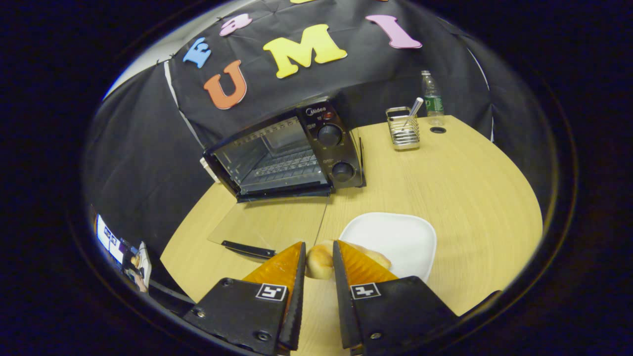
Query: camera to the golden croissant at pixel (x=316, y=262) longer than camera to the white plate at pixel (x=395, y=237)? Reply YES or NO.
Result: NO.
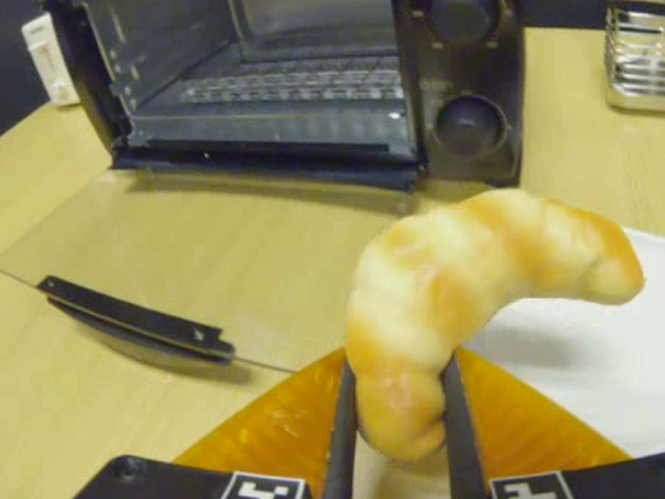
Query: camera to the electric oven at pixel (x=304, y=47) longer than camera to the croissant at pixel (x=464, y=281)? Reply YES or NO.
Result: YES.
